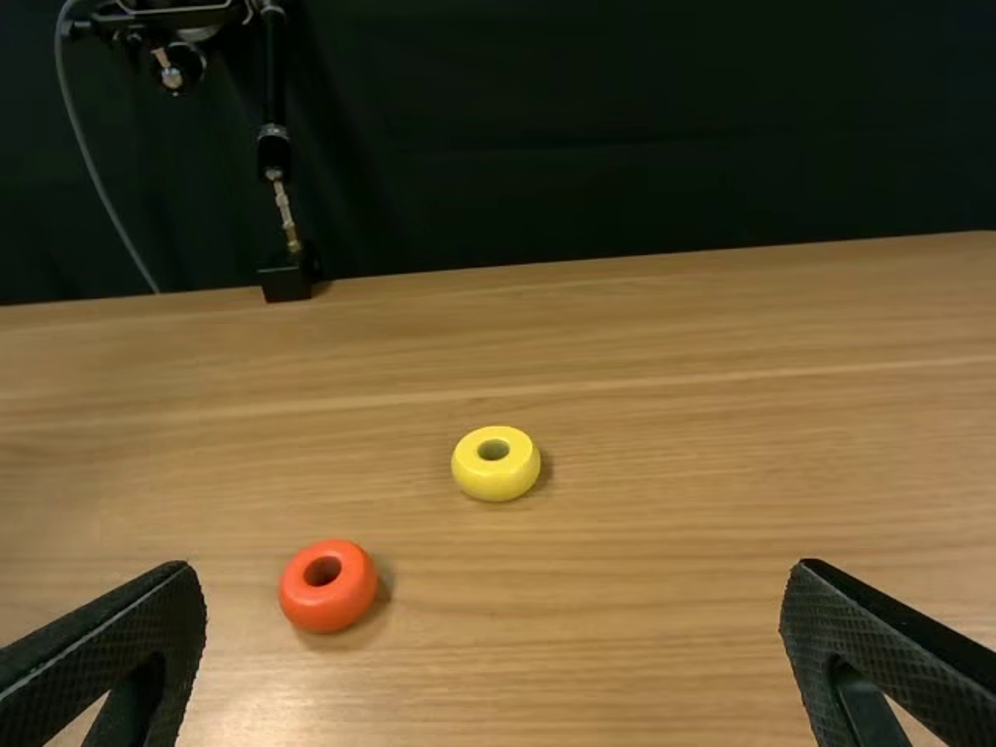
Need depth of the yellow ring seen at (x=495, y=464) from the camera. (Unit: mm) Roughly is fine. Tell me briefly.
Somewhere near 322 mm.

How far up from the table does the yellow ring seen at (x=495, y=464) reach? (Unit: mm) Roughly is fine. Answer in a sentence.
I'd say 21 mm.

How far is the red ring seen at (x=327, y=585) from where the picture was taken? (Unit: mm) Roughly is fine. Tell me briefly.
Approximately 265 mm.

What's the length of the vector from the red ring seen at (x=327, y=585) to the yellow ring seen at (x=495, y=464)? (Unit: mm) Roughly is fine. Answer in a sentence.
I'd say 104 mm.

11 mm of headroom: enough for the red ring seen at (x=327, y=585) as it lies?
Nope.

